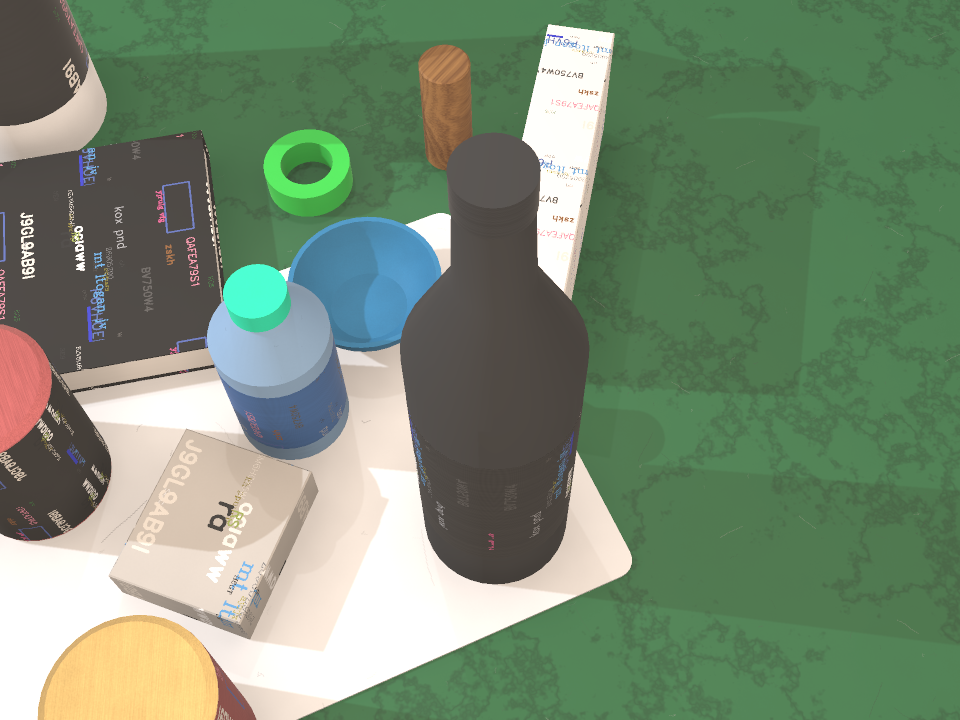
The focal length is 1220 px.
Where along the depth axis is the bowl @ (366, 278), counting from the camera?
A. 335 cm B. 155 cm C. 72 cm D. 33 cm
C. 72 cm
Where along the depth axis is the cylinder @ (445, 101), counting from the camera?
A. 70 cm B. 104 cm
A. 70 cm
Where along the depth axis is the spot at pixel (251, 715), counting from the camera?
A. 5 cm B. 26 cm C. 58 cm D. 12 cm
C. 58 cm
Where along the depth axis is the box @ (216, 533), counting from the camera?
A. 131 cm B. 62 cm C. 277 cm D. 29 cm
B. 62 cm
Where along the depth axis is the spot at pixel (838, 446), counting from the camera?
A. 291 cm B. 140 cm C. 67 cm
C. 67 cm
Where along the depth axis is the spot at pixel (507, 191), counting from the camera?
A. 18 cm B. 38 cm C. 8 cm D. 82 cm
B. 38 cm
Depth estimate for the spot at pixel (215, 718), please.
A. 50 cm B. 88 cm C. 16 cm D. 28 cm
A. 50 cm
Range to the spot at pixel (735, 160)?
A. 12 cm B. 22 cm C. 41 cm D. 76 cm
D. 76 cm
